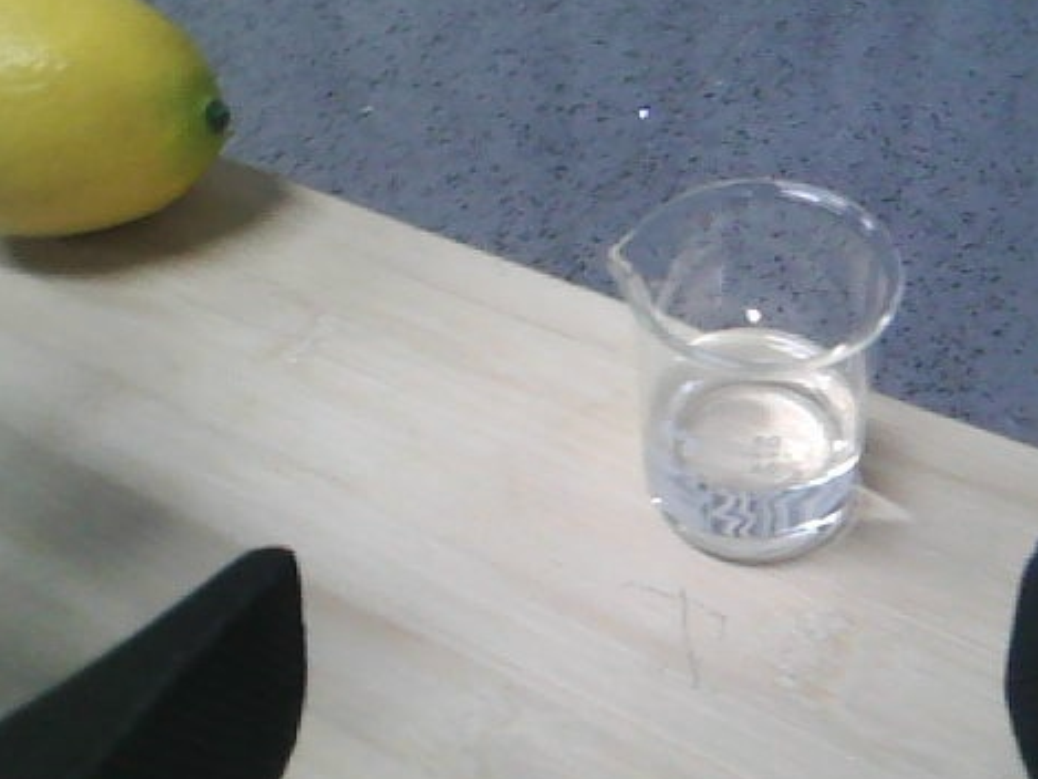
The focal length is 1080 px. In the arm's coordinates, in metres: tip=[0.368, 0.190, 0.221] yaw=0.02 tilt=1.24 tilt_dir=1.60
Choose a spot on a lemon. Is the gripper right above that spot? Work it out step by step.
Lemon: at (96, 116)
Where the gripper would land: below the image
Offset right in the image ≈ -0.131 m
Offset up in the image ≈ 0.158 m
Image right, in the arm's axes = (cos(yaw), sin(yaw)) = (cos(0.02), sin(0.02)) = (1.000, 0.020)
Image up, in the arm's axes = (-sin(yaw), cos(yaw)) = (-0.020, 1.000)
Move = offset right × image right + offset up × image up = -0.131 × (1.000, 0.020) + 0.158 × (-0.020, 1.000) = (-0.134, 0.155) m
Target = tip + move = (0.368, 0.190) + (-0.134, 0.155) = (0.234, 0.345) m
Length of the move = √((-0.134)² + 0.155²) = 0.205 m
Lined up (within 0.02 m)? 0.205 ≥ 0.02, so no
